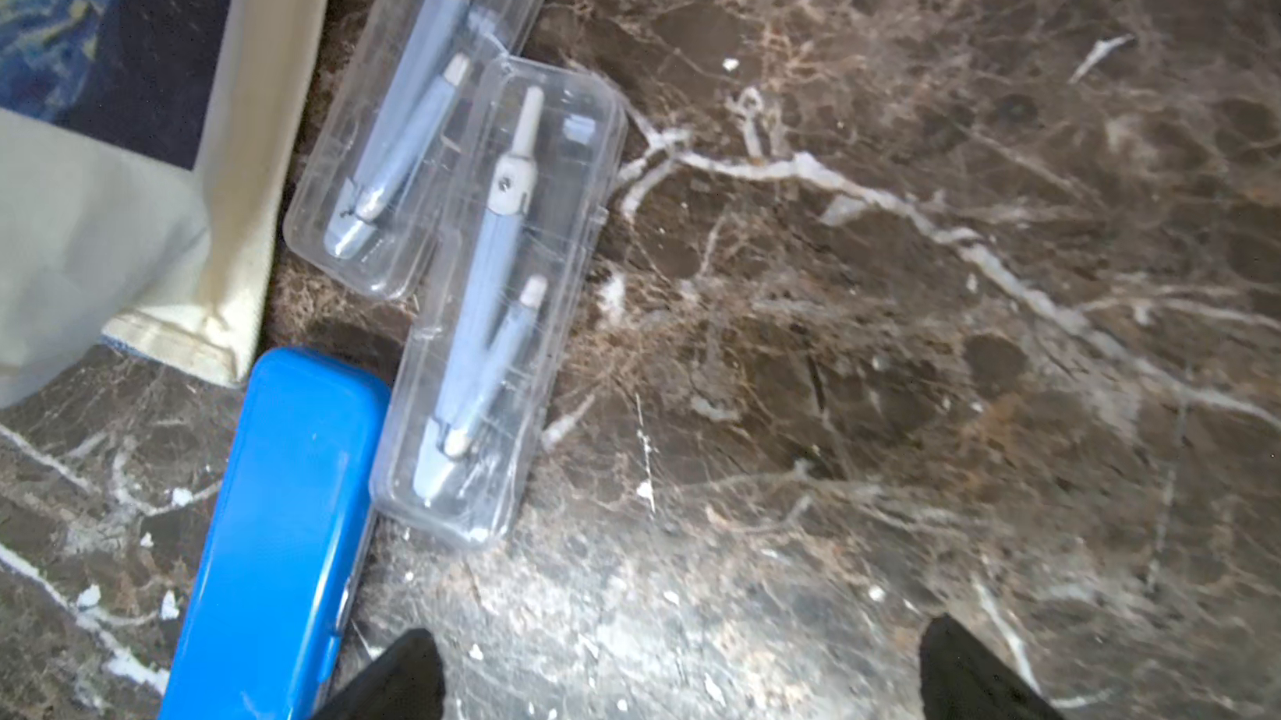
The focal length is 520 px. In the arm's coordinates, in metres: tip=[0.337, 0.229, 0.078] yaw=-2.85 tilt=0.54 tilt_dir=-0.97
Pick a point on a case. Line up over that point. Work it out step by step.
Case: at (527, 208)
Spot straight below the gripper: (720, 542)
Offset right in the picture ~ -0.059 m
Offset up in the picture ~ 0.096 m
Picture right, in the arm's axes = (cos(yaw), sin(yaw)) = (cos(-2.85), sin(-2.85)) = (-0.958, -0.287)
Picture up, in the arm's axes = (-sin(yaw), cos(yaw)) = (0.287, -0.958)
Move = offset right * picture right + offset up * picture up = -0.059 * (-0.958, -0.287) + 0.096 * (0.287, -0.958) = (0.084, -0.075) m
Goal = tip + move = (0.337, 0.229) + (0.084, -0.075) = (0.421, 0.154) m
Distance to move = sqrt(0.084**2 + (-0.075)**2) = 0.113 m
Lined up before the move (within 0.02 m)? 0.113 >= 0.02, so no
